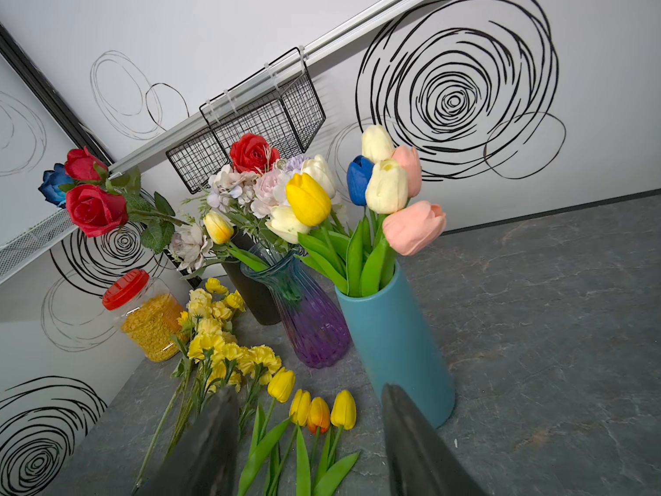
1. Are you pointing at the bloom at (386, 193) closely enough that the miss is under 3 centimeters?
nope
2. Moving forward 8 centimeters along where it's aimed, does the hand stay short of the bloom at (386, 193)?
yep
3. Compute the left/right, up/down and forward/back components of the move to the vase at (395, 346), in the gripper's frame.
It's 8.7 centimeters right, 14.5 centimeters down and 16.0 centimeters forward.
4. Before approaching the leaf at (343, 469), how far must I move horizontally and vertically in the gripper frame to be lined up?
To center the leaf at (343, 469) on the tool axis, the gripper moves 4.0 centimeters right and 32.4 centimeters down.
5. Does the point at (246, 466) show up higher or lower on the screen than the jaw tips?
In the photo, the point at (246, 466) appears lower than the jaw tips.
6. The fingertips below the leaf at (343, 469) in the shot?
Nope.
